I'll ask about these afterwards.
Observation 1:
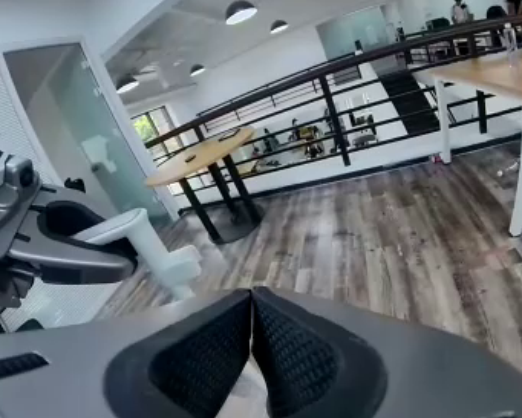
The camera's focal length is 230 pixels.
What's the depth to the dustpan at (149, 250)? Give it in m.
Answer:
0.18
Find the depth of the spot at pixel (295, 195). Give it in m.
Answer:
2.13
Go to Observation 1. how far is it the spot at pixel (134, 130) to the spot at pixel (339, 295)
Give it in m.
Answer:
2.53
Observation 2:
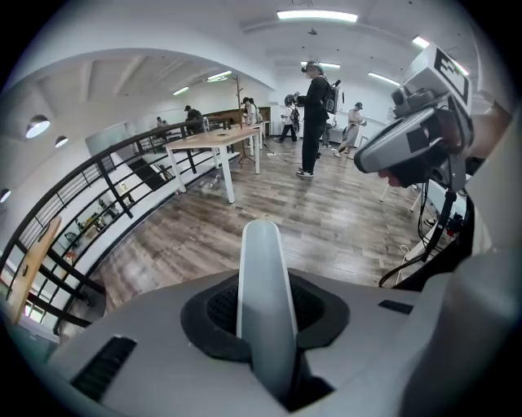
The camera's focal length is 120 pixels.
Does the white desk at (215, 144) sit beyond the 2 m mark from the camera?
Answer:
no
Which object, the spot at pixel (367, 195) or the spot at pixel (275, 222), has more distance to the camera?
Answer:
spot at pixel (367, 195)
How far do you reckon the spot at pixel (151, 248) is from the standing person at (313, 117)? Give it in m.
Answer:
2.38
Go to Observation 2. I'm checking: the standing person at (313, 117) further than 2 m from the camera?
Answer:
no
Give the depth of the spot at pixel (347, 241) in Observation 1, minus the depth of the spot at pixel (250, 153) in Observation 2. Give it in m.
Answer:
-1.66
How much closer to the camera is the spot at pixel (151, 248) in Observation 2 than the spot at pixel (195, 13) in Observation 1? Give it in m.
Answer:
2.84
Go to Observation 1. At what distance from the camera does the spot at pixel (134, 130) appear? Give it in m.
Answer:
2.30
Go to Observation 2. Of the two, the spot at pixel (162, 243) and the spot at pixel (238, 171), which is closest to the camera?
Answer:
spot at pixel (162, 243)
